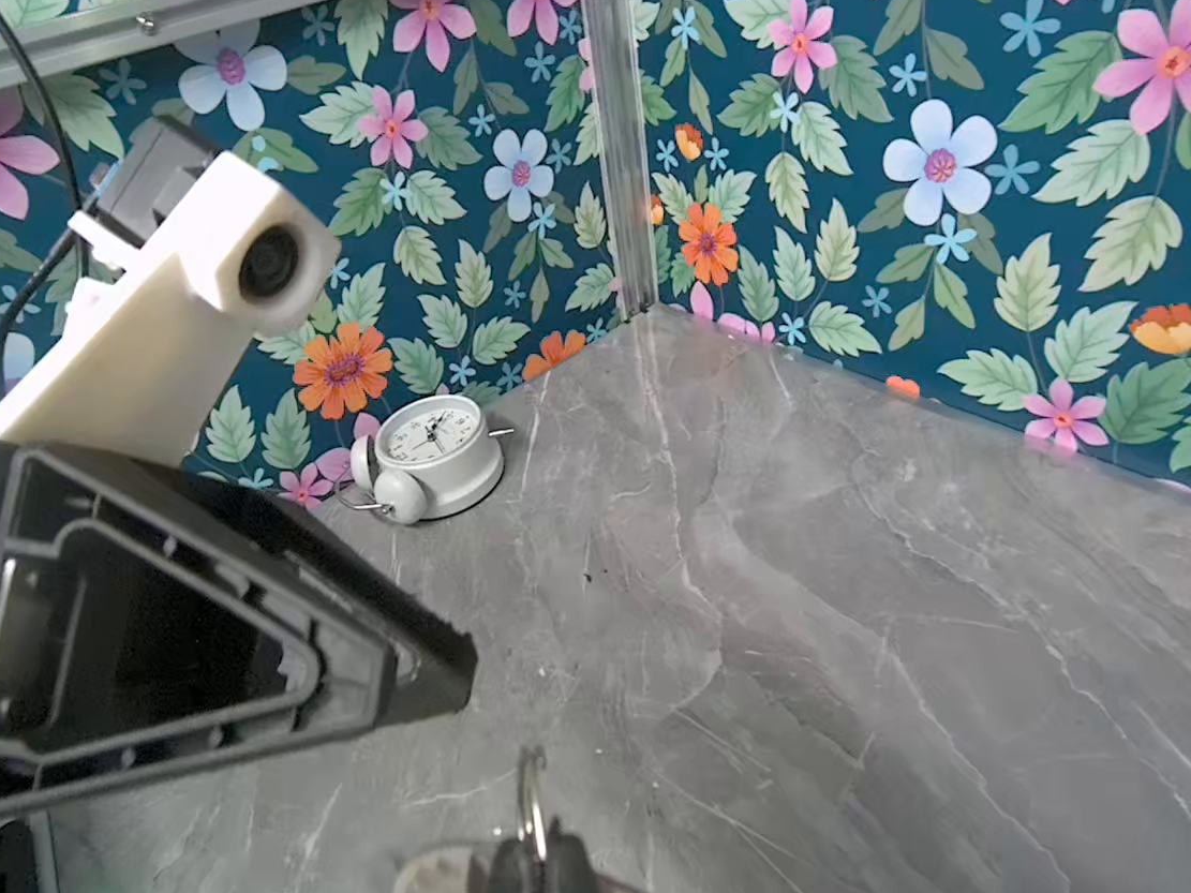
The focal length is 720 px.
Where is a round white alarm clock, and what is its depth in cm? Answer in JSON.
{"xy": [427, 462], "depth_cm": 61.9}
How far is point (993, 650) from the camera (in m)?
0.44
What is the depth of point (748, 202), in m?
0.73
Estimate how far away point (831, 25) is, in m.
0.59
